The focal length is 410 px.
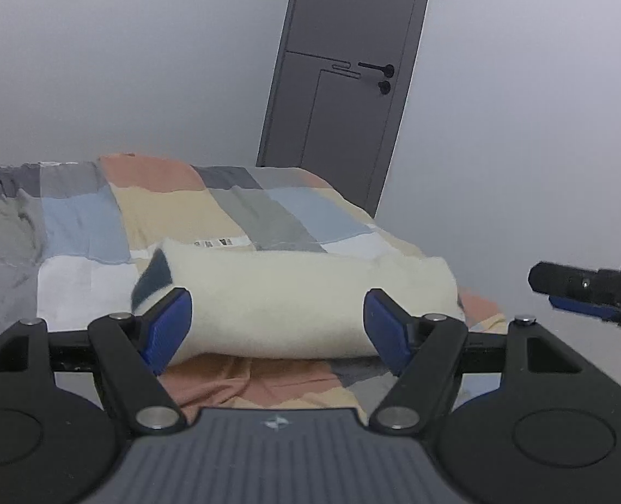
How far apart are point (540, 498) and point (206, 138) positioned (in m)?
2.195

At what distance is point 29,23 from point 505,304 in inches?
86.05

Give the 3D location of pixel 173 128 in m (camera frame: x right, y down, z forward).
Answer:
(-0.697, -0.625, 1.929)

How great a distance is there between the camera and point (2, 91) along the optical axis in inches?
52.60

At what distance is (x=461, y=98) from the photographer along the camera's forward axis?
4.109ft

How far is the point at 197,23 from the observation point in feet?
5.592

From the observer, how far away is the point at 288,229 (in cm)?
94.5

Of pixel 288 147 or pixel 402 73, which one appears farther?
pixel 288 147

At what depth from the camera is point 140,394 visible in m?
0.068

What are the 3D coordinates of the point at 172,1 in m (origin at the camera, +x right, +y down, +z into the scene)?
(-0.640, -1.170, 1.581)

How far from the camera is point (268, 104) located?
7.019 feet

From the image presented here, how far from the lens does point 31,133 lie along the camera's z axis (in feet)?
4.980

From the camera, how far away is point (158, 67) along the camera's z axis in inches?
67.76

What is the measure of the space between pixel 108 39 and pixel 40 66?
0.344 m

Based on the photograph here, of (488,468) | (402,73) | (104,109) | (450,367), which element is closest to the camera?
(488,468)

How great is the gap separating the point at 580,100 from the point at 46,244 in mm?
1372

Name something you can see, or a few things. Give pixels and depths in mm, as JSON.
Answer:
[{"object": "cream fleece garment", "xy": [312, 301], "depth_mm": 580}, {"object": "patchwork bedspread", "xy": [84, 220], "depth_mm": 746}, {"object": "grey door", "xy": [356, 40], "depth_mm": 1581}]

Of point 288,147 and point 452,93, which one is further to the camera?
point 288,147
